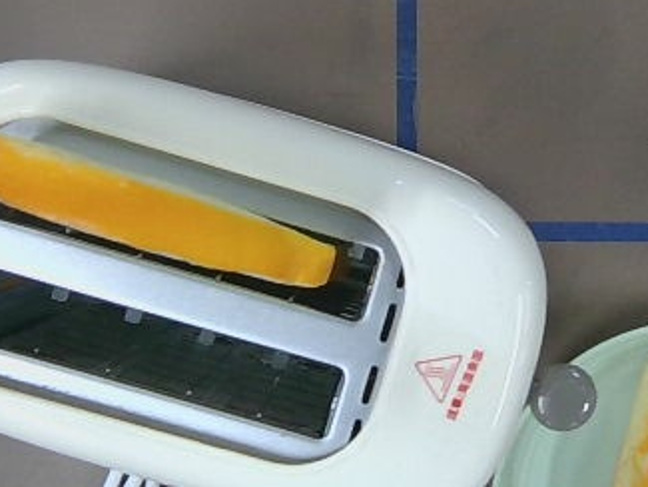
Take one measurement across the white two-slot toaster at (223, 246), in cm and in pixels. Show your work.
Physical span ≈ 12.9 cm
Edge pixels: (159, 479), (262, 108)
Span in the image = sqrt((262 - 159)^2 + (479 - 108)^2) = 385 px
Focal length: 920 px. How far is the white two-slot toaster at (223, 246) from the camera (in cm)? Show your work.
Depth = focal length * physical span / span in the image = 920 * 12.9 / 385 = 30.8 cm
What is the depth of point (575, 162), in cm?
46.5
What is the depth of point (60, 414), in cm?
30.6
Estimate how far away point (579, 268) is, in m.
0.472
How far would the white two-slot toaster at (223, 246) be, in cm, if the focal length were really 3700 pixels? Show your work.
Depth = focal length * physical span / span in the image = 3700 * 12.9 / 385 = 124.0 cm
